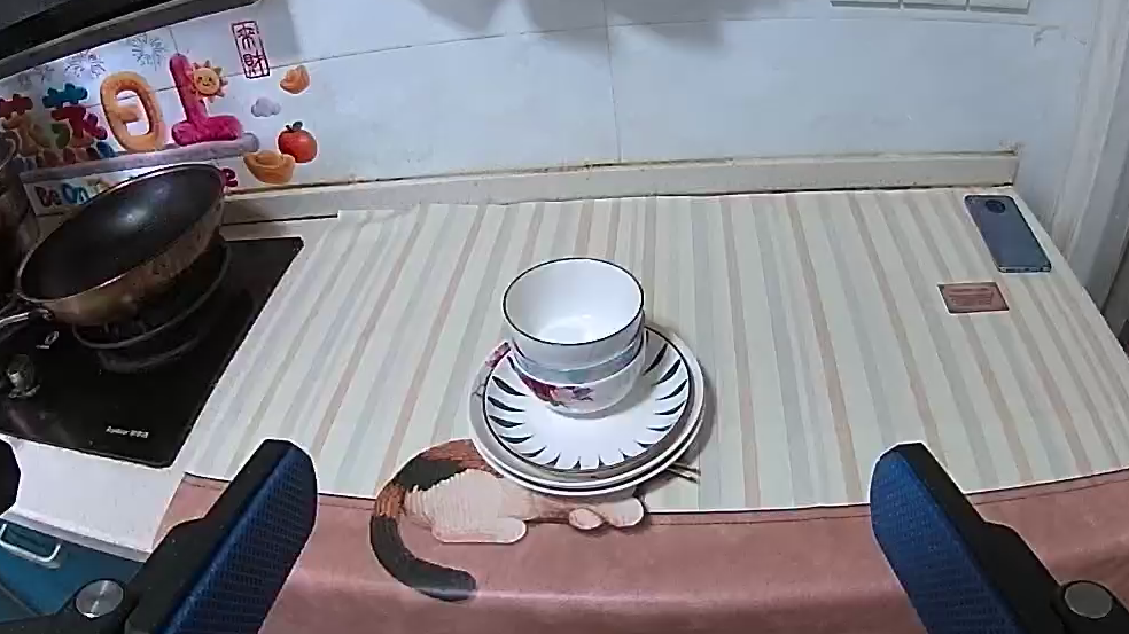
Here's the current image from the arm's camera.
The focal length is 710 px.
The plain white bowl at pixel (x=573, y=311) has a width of 0.113 m.
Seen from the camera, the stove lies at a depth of 0.696 m.
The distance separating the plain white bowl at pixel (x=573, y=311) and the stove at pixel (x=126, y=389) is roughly 0.557 m.
